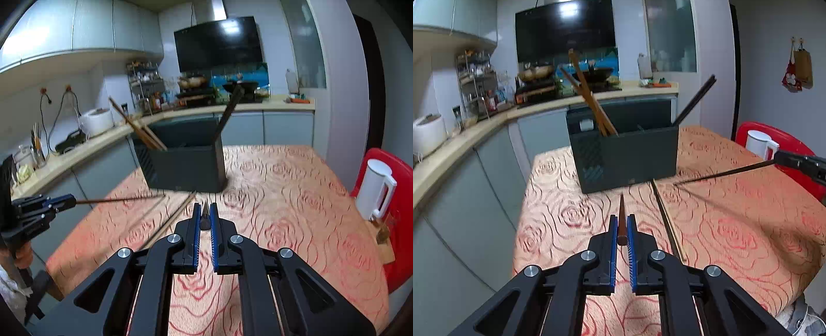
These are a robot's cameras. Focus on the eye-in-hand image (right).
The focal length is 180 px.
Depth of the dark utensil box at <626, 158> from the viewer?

approximately 34.3 centimetres

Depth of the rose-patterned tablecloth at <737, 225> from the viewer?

approximately 24.7 centimetres

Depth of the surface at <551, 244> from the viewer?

approximately 25.5 centimetres

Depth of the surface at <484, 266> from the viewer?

approximately 48.5 centimetres

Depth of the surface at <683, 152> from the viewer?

approximately 49.3 centimetres

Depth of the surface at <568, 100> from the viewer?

approximately 106.1 centimetres

